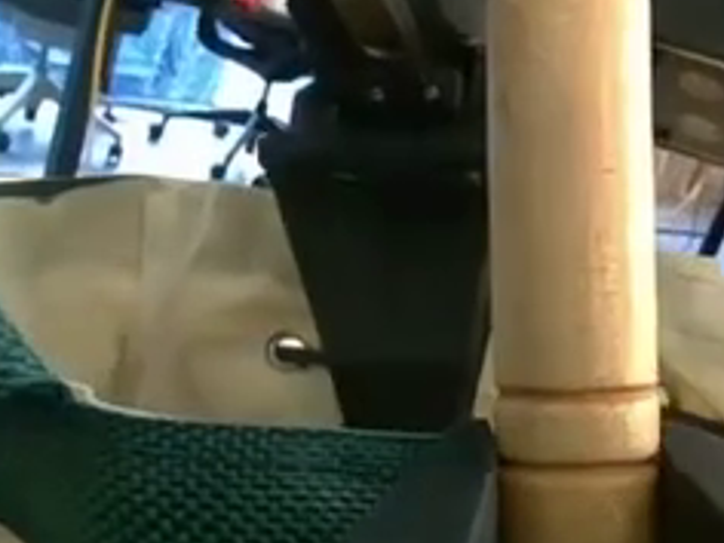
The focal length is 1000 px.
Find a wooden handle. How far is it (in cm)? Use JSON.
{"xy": [575, 345], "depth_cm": 9.5}
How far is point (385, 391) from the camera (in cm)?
19.3
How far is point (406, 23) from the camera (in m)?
0.170
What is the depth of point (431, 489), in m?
0.086
